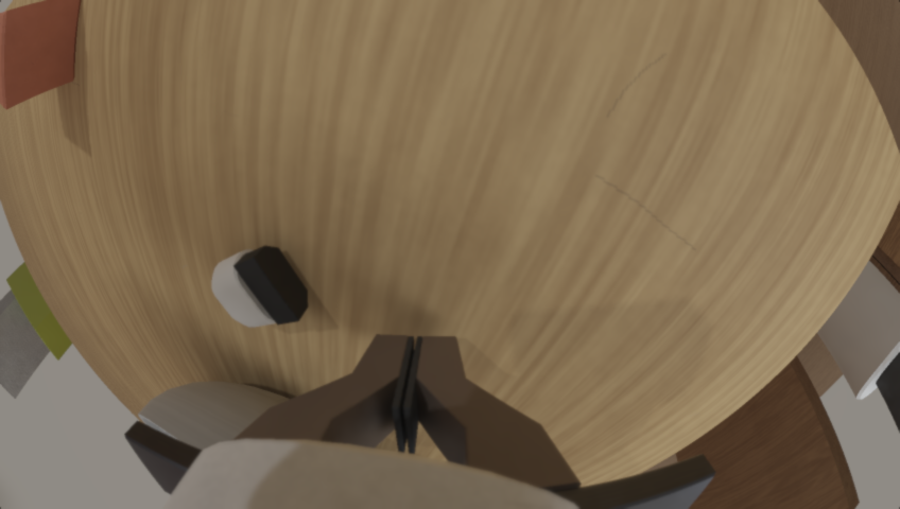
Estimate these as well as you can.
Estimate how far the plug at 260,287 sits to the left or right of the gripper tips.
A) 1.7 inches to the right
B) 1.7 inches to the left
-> B) 1.7 inches to the left
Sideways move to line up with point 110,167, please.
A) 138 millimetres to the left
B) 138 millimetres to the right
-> A) 138 millimetres to the left
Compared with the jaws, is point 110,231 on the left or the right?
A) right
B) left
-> B) left
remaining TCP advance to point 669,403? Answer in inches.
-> 0.3 inches
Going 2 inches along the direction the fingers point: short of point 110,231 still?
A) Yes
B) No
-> B) No
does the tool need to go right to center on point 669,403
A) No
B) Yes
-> B) Yes
